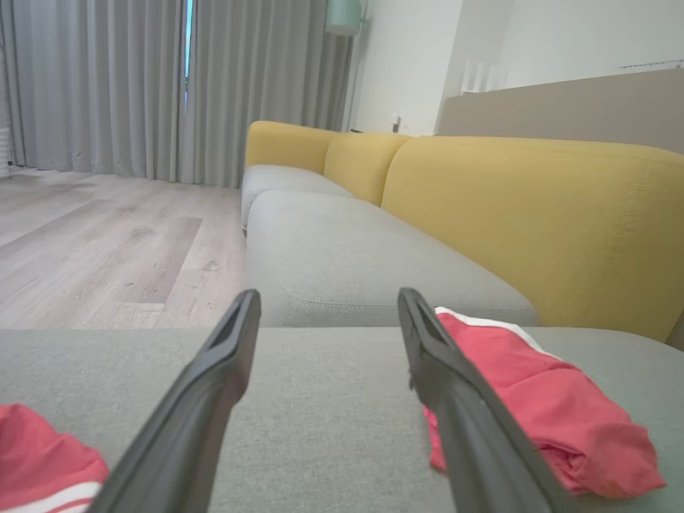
depth of the surface at (x=144, y=36) Answer: About 2.91 m.
I want to know how far the surface at (x=643, y=407) is from the camera. Answer: About 0.35 m.
From the surface at (x=144, y=36), how far is the surface at (x=206, y=124)? Answer: About 0.83 m.
I'm wondering how far the surface at (x=311, y=26) is from the surface at (x=416, y=183). Answer: About 2.66 m.
Say the depth of the surface at (x=311, y=26). Answer: About 3.25 m.
